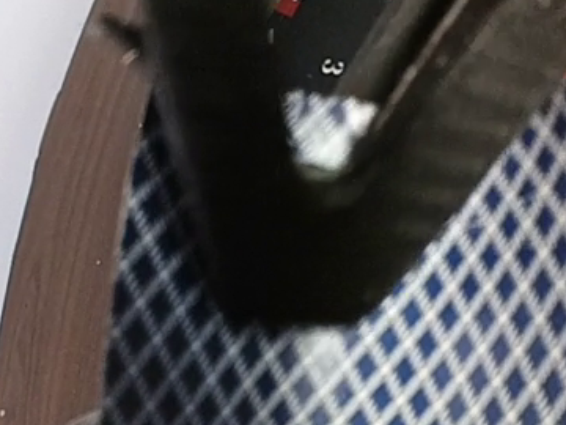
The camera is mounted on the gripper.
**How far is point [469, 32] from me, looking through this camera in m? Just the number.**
0.043

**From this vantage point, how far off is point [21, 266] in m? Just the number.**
0.456

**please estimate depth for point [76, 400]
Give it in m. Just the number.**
0.386

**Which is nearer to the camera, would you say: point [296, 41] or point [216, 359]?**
point [216, 359]

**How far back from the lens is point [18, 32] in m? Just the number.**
0.432

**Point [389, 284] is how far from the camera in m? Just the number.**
0.054

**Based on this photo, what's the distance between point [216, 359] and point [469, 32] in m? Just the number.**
0.041

